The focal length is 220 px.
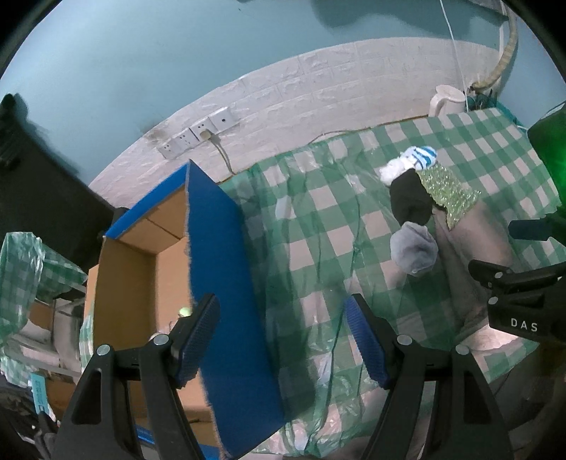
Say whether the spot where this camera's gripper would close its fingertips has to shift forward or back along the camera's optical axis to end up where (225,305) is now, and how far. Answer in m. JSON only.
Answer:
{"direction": "forward", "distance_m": 0.047}

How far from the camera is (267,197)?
301 mm

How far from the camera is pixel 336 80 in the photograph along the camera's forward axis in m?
0.574

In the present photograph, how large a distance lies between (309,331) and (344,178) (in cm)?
20.6

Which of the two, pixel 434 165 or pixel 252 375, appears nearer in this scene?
pixel 252 375

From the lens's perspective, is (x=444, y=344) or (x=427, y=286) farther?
(x=427, y=286)

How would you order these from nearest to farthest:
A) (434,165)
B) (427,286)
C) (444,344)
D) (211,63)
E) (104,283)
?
(444,344) → (427,286) → (434,165) → (104,283) → (211,63)

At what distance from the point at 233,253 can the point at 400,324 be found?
20.0 cm

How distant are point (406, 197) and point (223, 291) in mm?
211

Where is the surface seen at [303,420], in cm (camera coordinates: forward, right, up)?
(15.9, 2.2, -18.0)

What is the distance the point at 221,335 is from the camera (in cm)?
15.2

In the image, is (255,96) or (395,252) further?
(255,96)

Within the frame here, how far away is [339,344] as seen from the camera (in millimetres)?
198

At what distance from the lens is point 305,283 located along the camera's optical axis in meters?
0.237

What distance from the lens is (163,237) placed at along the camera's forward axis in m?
0.332

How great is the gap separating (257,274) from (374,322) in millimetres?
189

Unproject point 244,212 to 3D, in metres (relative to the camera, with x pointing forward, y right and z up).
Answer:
(0.307, -0.053, 0.038)

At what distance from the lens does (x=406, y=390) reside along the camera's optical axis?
4.5 centimetres

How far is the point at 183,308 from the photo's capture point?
260 mm

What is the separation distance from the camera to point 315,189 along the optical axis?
0.967 ft

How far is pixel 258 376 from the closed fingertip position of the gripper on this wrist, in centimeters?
10.1

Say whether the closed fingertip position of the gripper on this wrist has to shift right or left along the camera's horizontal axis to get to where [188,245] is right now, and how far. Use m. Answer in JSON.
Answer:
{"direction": "left", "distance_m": 0.075}

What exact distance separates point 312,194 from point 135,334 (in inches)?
13.74

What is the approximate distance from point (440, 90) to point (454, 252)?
27.18 inches

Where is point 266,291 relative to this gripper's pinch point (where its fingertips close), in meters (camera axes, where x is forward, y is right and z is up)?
(0.108, -0.017, -0.024)

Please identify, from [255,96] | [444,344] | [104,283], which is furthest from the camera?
[255,96]

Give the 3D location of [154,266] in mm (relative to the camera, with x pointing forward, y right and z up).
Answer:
(352, -235, -52)
